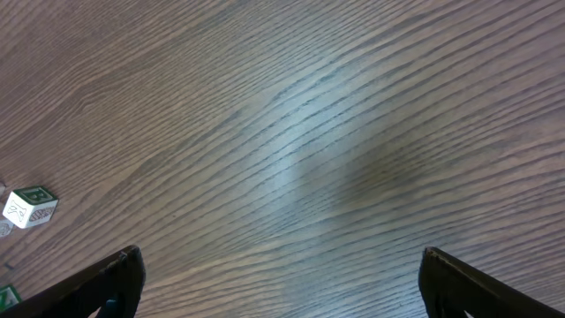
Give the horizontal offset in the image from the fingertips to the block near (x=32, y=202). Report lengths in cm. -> left: 25.8 cm
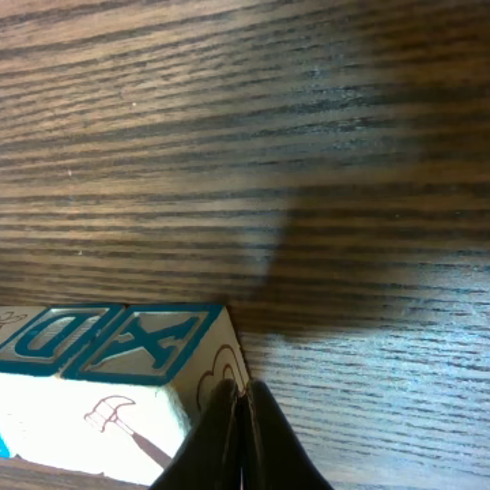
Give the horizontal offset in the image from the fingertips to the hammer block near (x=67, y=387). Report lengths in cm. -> left: 3.6 cm
